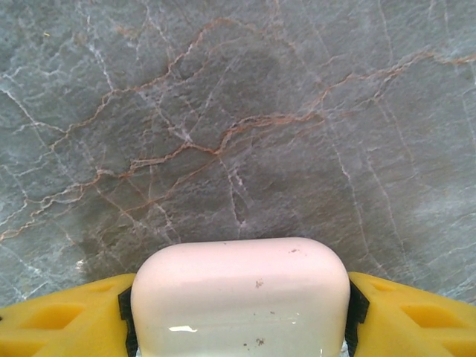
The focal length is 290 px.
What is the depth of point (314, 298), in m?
0.073
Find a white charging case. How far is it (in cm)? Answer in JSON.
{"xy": [270, 297], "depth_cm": 7.2}
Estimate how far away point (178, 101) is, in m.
0.077
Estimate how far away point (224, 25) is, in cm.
7.3
